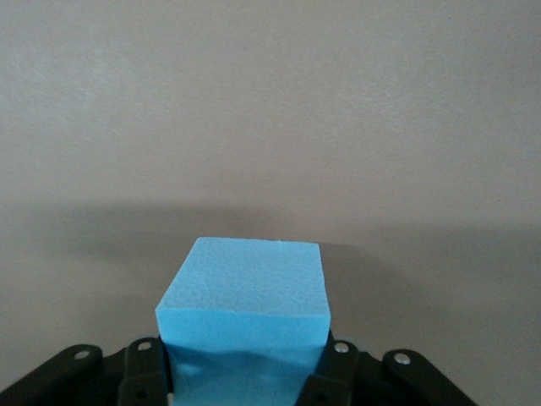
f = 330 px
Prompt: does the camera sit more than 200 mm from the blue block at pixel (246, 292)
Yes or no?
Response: No.

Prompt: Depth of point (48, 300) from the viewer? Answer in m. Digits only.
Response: 0.194

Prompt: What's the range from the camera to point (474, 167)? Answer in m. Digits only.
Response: 0.174

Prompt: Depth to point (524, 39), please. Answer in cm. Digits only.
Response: 16.5

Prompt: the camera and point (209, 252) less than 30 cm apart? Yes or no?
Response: Yes.

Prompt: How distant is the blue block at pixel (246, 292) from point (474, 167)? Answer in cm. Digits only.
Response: 14.1

